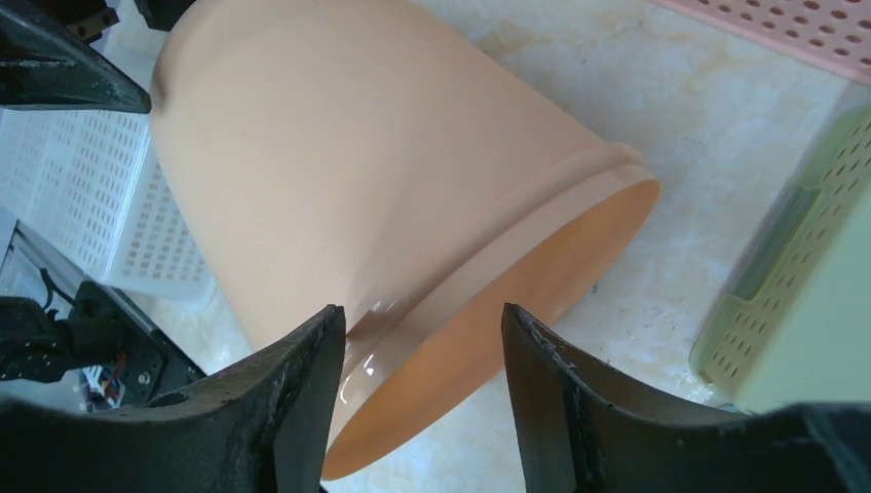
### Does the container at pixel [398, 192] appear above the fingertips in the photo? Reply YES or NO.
YES.

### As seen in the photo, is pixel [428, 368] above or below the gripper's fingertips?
Below.

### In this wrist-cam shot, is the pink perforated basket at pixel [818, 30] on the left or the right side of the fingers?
right

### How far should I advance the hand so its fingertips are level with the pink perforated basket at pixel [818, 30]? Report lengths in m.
0.196

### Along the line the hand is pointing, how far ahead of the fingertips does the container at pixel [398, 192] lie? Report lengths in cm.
3.7

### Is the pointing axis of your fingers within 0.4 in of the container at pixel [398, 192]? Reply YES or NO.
NO.

